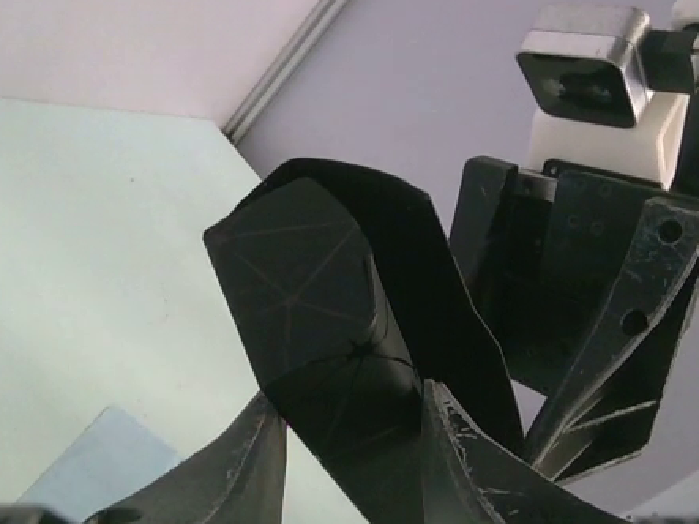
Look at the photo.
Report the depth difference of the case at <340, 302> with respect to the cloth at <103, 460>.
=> -32.2 centimeters
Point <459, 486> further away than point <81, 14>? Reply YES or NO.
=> NO
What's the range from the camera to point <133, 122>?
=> 82.5 centimeters
